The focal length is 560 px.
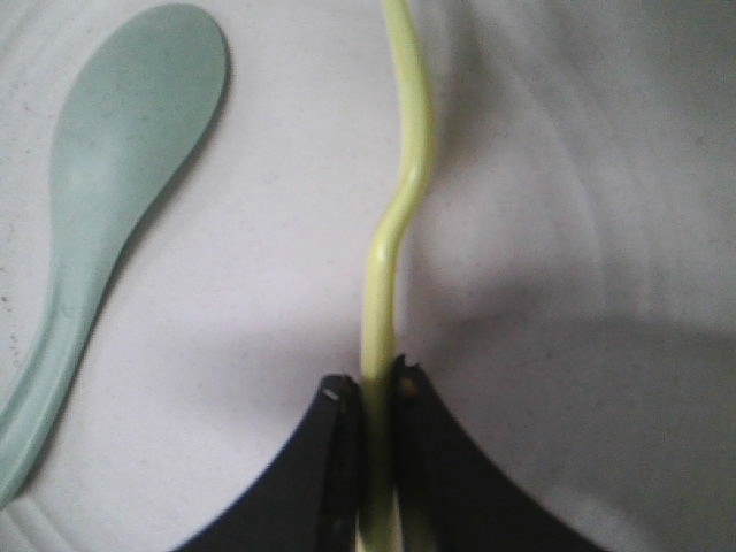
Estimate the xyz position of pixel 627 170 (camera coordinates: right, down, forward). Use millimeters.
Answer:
(58, -20, 125)

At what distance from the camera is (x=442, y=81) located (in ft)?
0.438

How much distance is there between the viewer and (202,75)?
0.141 metres

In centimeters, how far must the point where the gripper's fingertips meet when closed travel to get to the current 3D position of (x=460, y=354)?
2.9

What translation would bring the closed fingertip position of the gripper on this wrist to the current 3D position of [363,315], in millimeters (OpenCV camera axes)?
(-3, -20, 11)

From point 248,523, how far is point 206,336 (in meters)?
0.089

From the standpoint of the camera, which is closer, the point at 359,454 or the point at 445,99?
the point at 359,454

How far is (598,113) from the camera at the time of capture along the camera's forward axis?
4.96 inches

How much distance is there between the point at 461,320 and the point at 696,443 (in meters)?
0.057

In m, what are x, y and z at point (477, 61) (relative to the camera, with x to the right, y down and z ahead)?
(0.026, -0.046, 0.131)

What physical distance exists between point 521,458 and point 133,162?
0.378ft

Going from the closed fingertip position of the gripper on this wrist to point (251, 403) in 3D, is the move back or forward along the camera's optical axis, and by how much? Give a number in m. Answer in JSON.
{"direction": "forward", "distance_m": 0.032}

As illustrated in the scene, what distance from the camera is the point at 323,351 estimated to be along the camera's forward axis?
143 mm

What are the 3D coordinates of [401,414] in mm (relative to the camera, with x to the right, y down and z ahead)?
(6, 25, 95)

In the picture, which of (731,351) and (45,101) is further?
(45,101)

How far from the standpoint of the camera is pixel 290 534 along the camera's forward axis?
0.064 metres

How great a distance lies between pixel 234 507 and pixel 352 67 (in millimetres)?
103

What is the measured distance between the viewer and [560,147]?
128mm

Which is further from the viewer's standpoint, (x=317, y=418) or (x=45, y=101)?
(x=45, y=101)

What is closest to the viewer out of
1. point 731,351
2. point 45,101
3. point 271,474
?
point 271,474

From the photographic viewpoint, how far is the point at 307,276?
5.62 inches

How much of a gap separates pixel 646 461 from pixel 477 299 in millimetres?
52

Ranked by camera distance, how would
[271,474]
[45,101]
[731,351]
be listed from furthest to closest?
[45,101] → [731,351] → [271,474]

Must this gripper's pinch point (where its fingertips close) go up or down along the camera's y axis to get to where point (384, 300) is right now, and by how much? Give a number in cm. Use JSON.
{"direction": "up", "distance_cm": 2.4}

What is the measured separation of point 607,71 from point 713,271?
0.049m

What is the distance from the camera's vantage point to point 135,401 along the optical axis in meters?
0.155

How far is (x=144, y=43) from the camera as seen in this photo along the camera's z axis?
0.139 meters
